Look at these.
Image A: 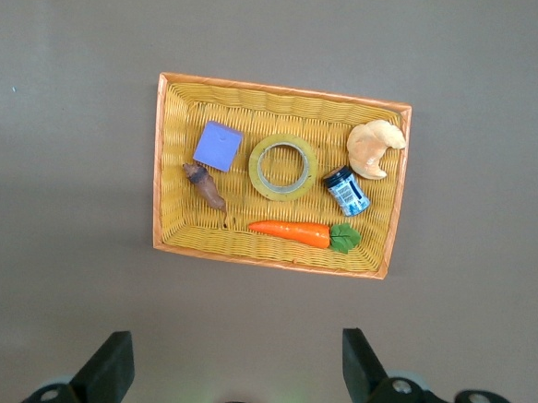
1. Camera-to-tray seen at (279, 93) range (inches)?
21.4 inches
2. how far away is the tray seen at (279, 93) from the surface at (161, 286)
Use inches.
16.1 inches
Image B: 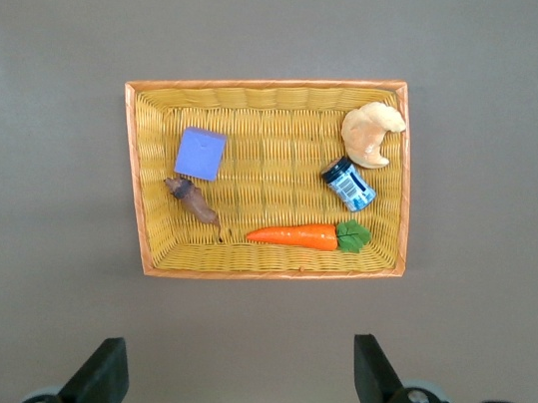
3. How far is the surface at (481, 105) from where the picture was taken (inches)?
23.3 inches
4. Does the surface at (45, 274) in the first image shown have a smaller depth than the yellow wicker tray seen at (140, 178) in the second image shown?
No
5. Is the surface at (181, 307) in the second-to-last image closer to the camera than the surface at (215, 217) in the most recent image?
No
